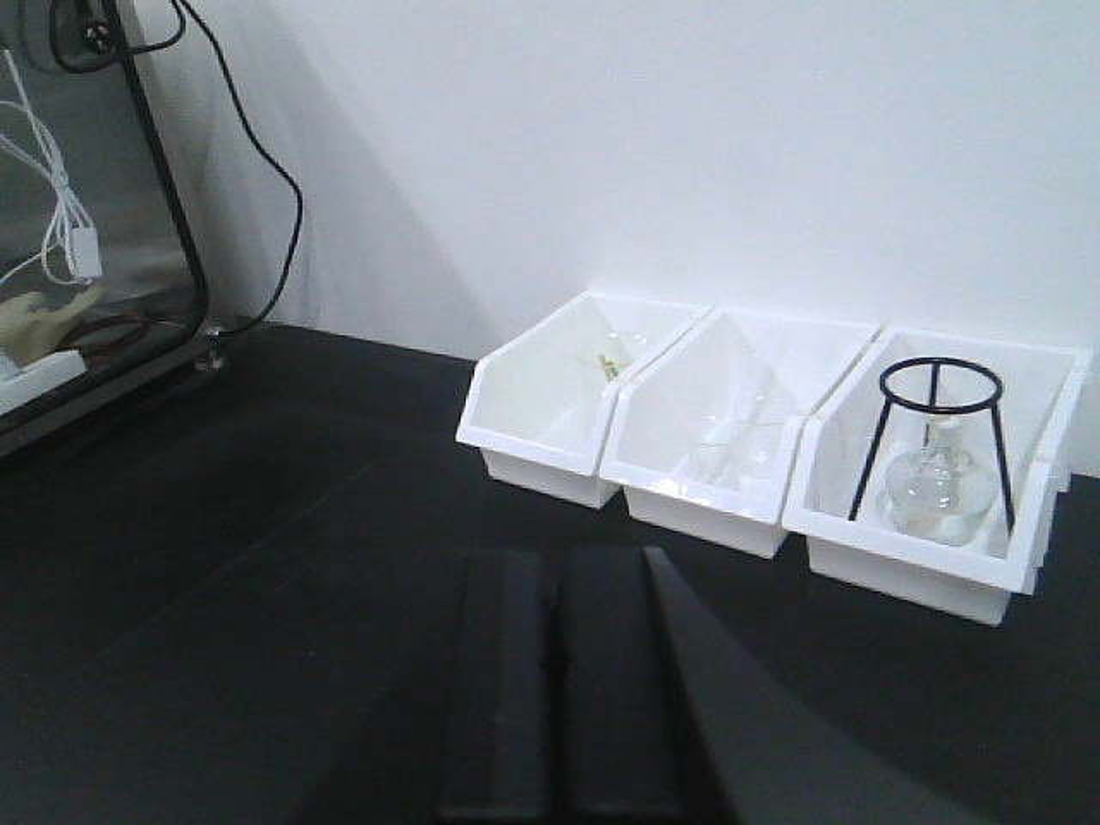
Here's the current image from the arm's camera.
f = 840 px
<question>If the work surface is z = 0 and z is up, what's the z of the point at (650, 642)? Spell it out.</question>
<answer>Fifteen inches</answer>
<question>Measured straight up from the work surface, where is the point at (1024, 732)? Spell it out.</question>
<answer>Zero inches</answer>
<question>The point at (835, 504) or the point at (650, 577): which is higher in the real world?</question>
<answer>The point at (650, 577)</answer>
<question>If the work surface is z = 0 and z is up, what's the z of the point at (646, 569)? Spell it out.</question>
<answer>Fifteen inches</answer>
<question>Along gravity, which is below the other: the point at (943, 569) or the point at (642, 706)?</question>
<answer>The point at (943, 569)</answer>
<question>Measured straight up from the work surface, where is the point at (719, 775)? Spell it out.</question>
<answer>Fifteen inches</answer>
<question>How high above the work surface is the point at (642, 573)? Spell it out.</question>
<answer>Fifteen inches</answer>
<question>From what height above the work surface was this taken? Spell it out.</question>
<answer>Seventeen inches</answer>
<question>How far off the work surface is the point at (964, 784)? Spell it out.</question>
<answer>Zero inches</answer>
